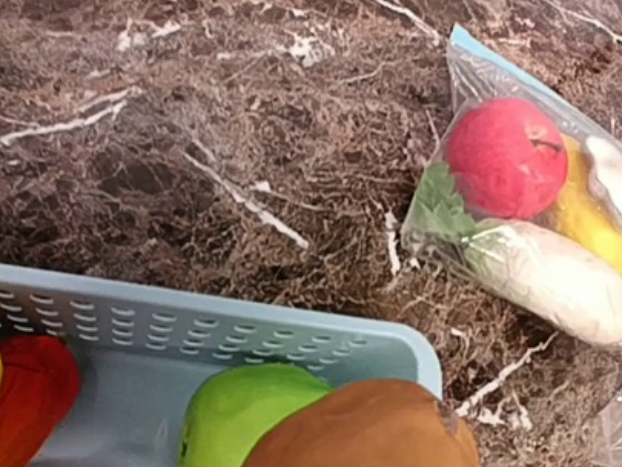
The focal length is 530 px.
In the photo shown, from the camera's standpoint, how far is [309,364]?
0.728ft

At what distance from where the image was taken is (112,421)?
0.216 m

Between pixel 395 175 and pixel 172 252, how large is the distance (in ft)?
0.481

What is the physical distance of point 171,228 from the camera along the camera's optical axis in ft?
0.867

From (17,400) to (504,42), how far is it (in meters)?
0.450

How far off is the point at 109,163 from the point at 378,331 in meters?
0.168

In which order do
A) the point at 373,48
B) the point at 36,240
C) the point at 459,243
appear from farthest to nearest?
the point at 373,48, the point at 459,243, the point at 36,240

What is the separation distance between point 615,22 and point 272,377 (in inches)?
24.78

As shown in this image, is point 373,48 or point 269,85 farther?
point 373,48

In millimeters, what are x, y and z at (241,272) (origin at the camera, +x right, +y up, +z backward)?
(-35, -20, -269)

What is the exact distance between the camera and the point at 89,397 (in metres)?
0.217

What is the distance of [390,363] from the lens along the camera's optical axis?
0.202 meters

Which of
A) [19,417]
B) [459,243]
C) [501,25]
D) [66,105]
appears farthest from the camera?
[501,25]

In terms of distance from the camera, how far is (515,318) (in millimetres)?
320

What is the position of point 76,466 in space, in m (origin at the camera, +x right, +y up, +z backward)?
(-0.106, -0.101, -0.203)

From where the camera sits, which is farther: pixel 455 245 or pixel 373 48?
pixel 373 48

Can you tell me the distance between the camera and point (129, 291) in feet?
0.540

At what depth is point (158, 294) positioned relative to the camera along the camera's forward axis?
16.8 cm

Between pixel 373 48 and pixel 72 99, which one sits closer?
pixel 72 99

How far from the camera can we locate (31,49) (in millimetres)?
273

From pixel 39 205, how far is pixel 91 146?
43 mm

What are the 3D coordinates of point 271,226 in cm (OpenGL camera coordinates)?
(-2.1, 0.4, -28.4)

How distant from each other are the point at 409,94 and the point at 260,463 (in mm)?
314
